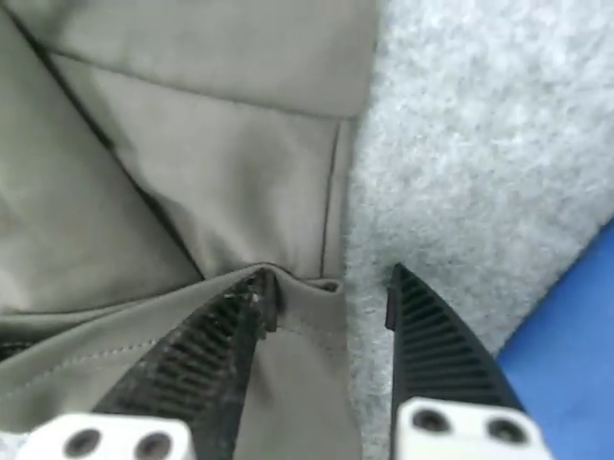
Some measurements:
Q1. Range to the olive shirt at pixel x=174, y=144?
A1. 109mm

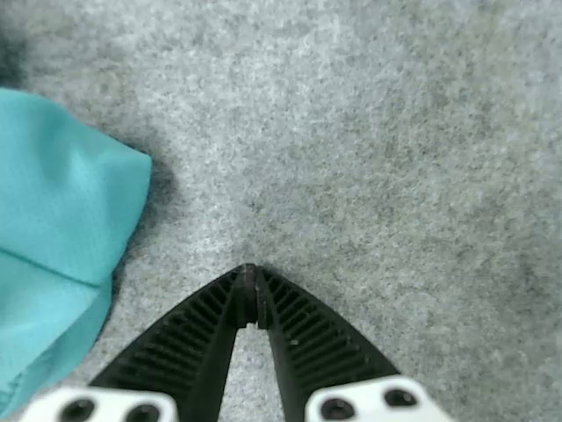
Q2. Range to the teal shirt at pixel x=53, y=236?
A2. 92mm

